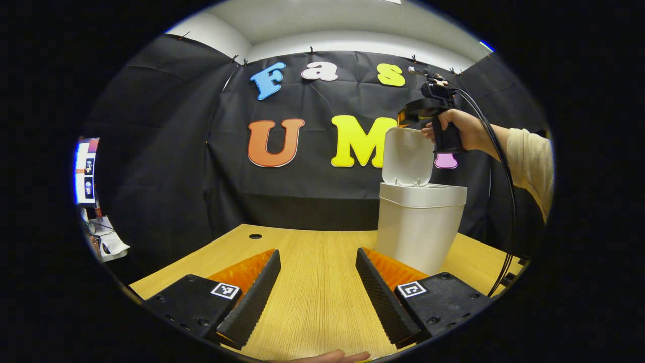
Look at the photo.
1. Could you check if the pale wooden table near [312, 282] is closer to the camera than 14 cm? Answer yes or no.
No.
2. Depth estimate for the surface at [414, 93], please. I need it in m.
About 0.699 m.
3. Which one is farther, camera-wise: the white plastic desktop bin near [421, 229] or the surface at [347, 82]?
The surface at [347, 82].
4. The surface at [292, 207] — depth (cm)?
About 71.0 cm.
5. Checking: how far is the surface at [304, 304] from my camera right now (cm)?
About 22.9 cm.
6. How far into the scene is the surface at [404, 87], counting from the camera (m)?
About 0.701 m.
